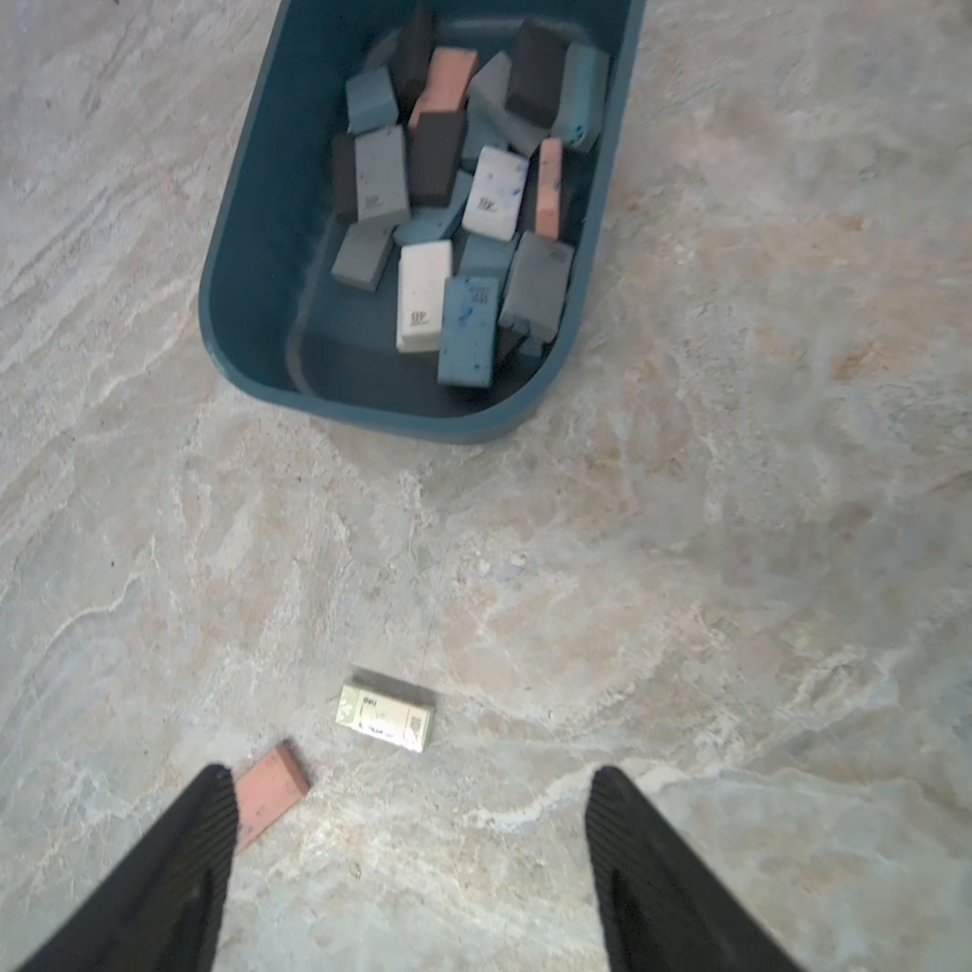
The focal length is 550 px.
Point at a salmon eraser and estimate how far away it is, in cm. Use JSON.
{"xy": [549, 180], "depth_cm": 24.8}
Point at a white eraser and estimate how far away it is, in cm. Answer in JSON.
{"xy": [500, 167], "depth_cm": 27.1}
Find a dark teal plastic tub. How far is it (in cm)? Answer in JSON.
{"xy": [300, 335], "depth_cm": 29.5}
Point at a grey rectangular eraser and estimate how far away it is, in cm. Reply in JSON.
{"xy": [543, 257], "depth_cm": 24.7}
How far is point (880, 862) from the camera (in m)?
0.202
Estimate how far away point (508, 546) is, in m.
0.255
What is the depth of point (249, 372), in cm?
24.3
